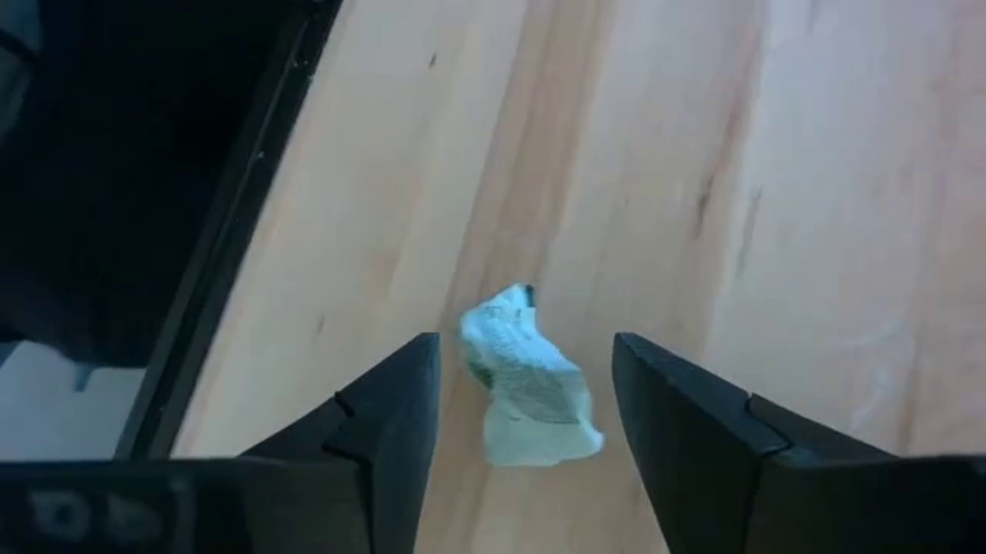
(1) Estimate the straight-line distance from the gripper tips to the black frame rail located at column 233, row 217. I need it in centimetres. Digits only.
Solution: 12.0
